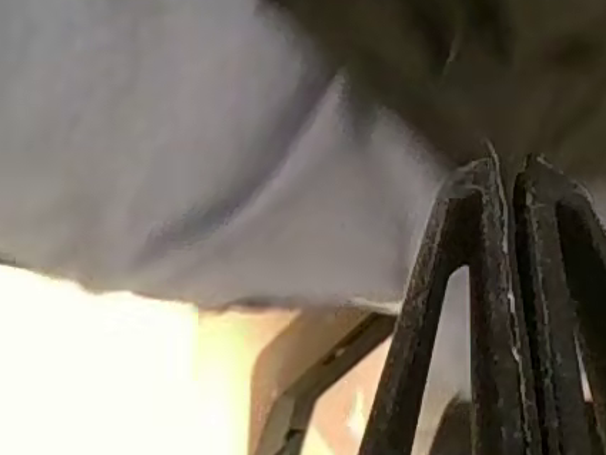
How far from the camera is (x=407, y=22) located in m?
0.263

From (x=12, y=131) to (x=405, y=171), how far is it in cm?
12.7

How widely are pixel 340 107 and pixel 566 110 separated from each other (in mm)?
70

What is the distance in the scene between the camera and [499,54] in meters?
0.267

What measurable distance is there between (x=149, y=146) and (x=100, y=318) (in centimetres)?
69.2

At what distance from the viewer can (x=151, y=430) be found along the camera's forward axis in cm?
95.8

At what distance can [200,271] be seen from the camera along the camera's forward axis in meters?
0.327

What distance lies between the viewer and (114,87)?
0.944 ft

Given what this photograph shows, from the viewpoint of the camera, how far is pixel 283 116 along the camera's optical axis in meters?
0.284

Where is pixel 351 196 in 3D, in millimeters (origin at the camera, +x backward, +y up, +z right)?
(-296, 10, 16)

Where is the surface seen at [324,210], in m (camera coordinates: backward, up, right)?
(-0.303, 0.005, 0.008)

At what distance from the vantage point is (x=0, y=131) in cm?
31.2

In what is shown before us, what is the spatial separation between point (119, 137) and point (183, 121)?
0.071ft

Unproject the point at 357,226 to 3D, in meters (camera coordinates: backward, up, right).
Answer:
(-0.308, 0.000, 0.019)

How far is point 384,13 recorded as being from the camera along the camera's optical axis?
0.262 m

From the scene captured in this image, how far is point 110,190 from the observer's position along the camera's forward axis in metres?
0.308
